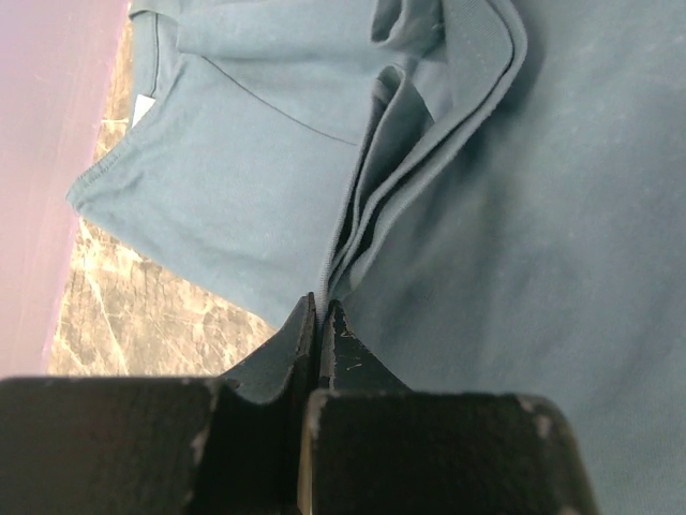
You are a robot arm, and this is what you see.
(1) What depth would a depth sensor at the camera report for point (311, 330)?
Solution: 111 millimeters
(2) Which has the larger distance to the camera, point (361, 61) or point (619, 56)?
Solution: point (361, 61)
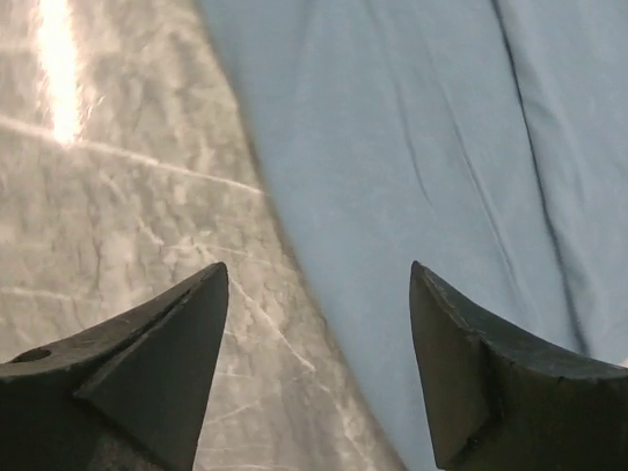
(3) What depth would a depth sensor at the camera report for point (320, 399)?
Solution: 255 millimeters
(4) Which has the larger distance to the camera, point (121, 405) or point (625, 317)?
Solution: point (625, 317)
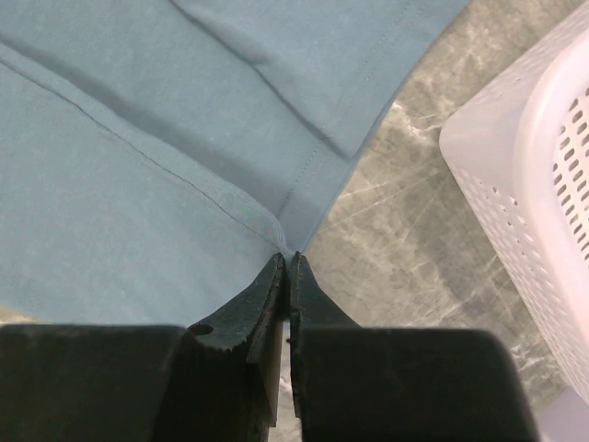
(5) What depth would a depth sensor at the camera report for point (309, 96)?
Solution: 183 millimeters
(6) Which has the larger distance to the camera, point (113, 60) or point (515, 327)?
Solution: point (515, 327)
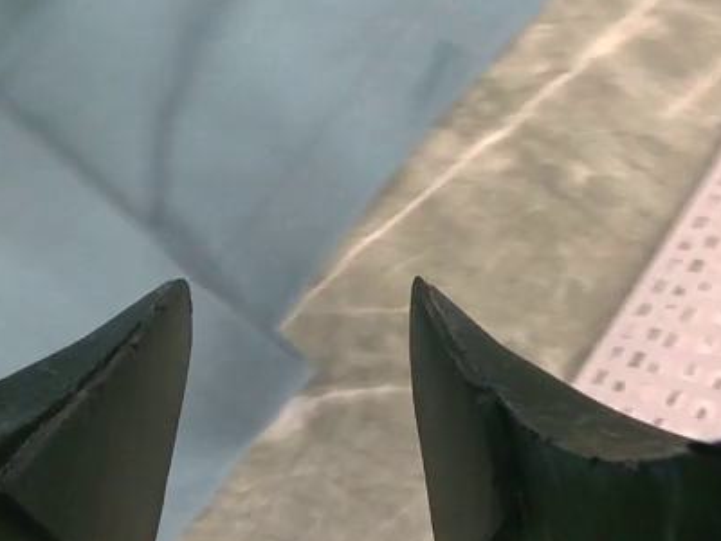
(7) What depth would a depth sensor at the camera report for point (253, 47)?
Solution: 220 millimeters
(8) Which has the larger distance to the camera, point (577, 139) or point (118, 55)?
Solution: point (577, 139)
